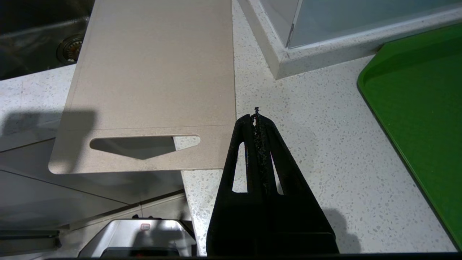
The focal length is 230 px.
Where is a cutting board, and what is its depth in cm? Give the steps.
Pixel: (151, 89)
Endpoints: (70, 87), (234, 87)
Size in the image = 234 − 70 = 164 px
True size ≈ 25.0 cm
Depth = focal length × true size / size in the image = 230 × 25.0 / 164 = 35.1 cm
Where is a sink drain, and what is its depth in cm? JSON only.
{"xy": [68, 51], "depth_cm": 71.2}
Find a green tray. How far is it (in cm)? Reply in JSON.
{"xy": [409, 80], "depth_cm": 34.1}
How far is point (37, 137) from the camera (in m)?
0.34
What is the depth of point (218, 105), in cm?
33.8
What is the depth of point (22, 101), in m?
0.35
